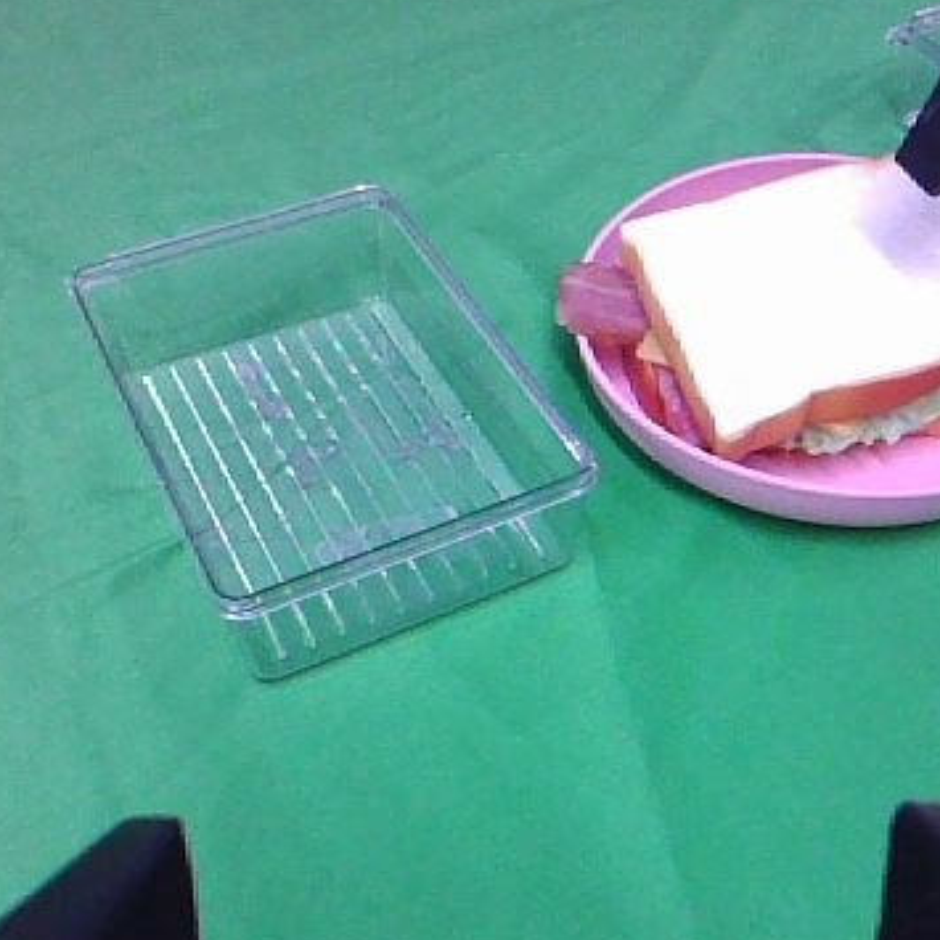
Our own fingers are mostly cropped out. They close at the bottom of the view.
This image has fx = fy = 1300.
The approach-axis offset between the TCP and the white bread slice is 39.1 centimeters.
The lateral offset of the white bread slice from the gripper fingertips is 11.7 centimeters to the right.
